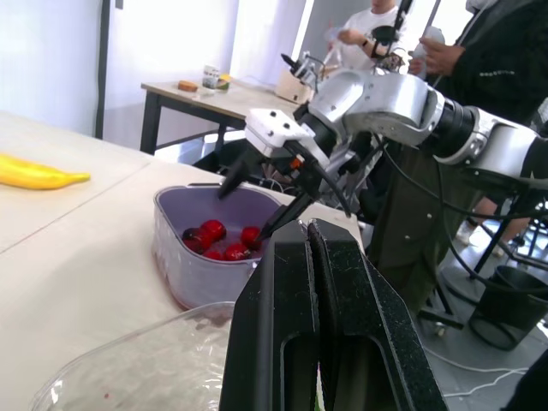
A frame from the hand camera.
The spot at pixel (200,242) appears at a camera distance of 374 mm.
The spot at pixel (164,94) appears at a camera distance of 1143 mm.
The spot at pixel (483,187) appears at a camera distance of 359 mm.
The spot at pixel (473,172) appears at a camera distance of 349 mm.
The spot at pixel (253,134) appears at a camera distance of 306 mm.
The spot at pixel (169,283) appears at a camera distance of 319 mm.
